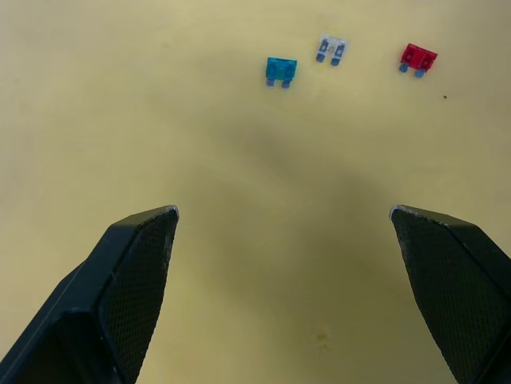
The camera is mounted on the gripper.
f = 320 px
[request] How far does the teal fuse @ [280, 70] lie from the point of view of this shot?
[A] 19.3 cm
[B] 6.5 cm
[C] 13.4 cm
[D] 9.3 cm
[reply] A
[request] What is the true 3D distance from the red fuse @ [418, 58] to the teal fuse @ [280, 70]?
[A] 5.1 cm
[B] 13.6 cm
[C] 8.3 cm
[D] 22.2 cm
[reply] C
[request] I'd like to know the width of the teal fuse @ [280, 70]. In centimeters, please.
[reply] 1.7 cm
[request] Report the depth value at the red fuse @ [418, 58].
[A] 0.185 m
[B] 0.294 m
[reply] A
